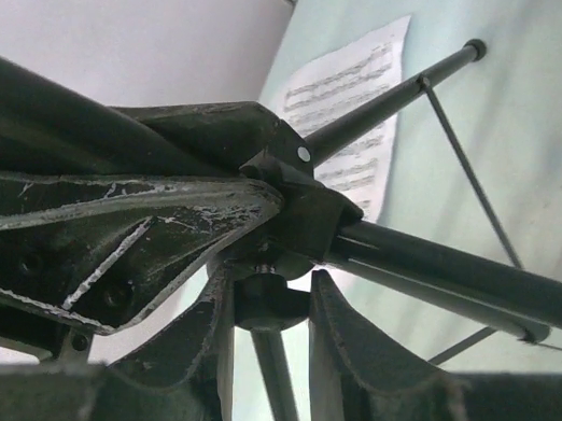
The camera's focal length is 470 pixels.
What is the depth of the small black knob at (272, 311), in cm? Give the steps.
Physical span ≈ 1.8 cm
Opposite edges: (272, 274), (272, 332)
Span in pixels = 332 - 274 = 58 px
Depth = focal length * physical span / span in pixels = 470 * 1.8 / 58 = 14.6 cm
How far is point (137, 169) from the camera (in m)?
0.127
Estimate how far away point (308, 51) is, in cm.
63.0
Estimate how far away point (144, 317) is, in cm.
15.9
